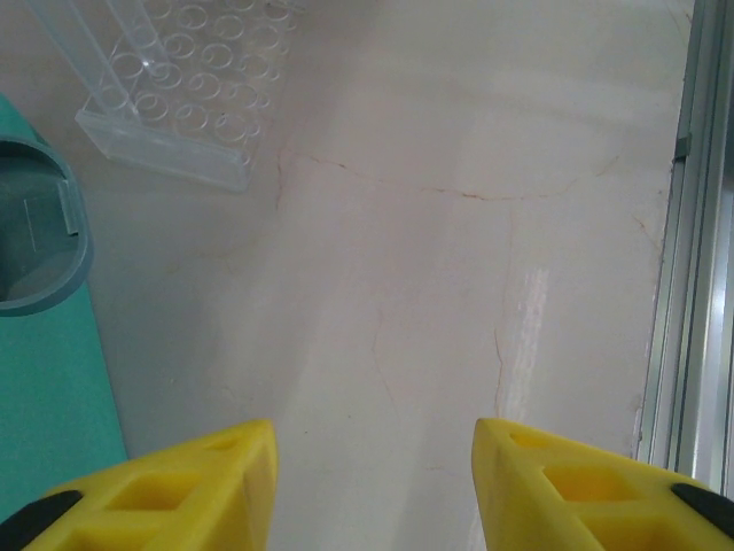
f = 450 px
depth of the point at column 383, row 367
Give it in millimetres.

224 millimetres.

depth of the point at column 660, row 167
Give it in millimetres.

282 millimetres.

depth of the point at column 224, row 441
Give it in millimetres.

81 millimetres.

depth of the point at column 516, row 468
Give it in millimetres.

69 millimetres.

